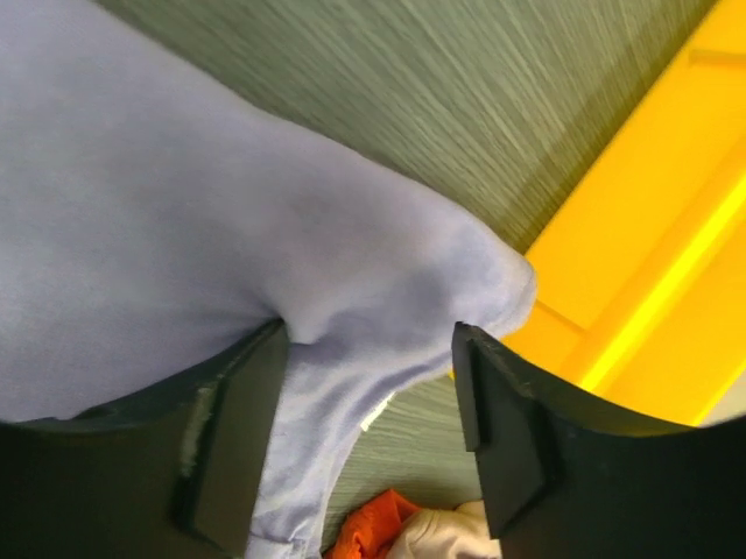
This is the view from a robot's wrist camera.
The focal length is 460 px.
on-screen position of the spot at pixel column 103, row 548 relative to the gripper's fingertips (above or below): below
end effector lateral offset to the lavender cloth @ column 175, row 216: 0.05 m left
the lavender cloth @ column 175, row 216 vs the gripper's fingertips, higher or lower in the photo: higher
